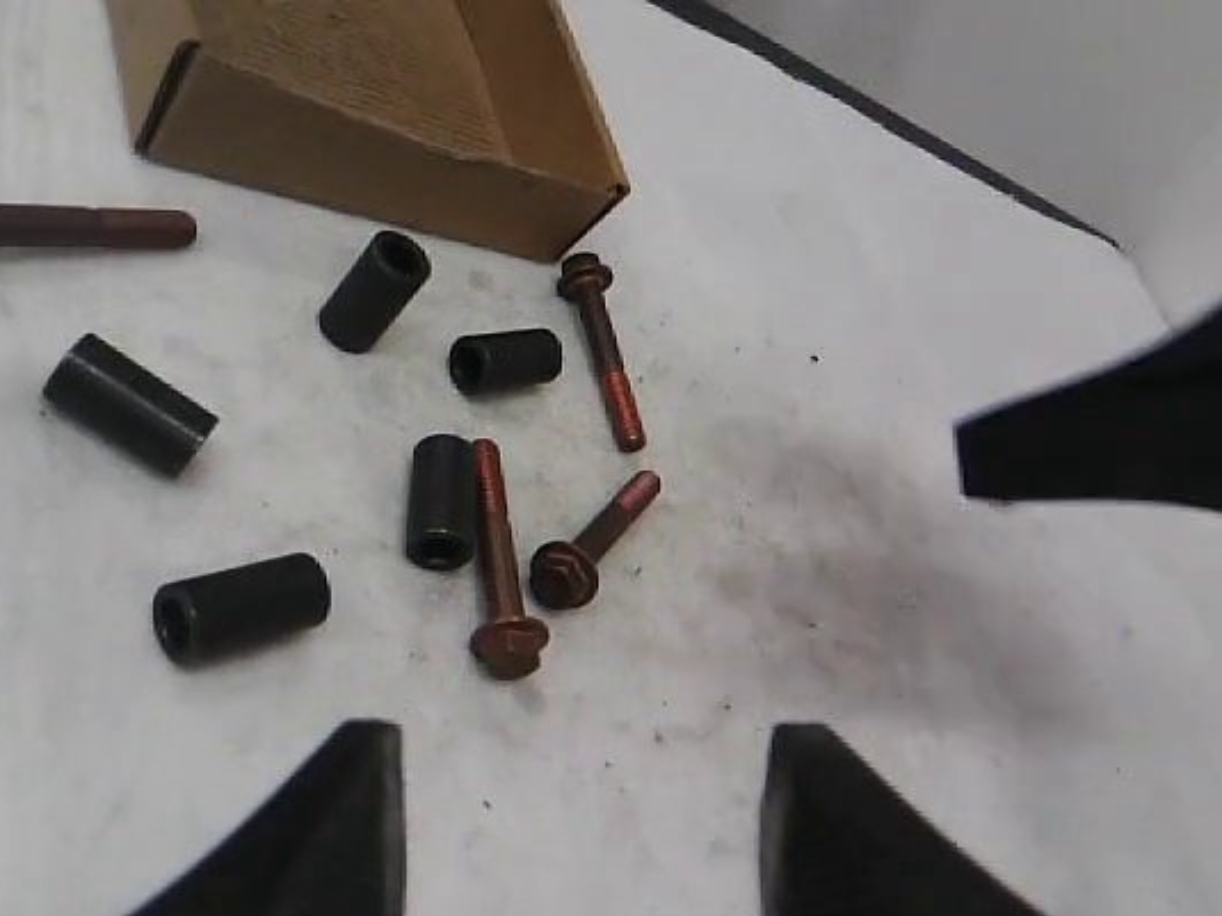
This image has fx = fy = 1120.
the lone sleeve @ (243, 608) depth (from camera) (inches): 9.4
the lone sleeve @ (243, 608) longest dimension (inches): 1.5
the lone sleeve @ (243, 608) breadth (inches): 0.7
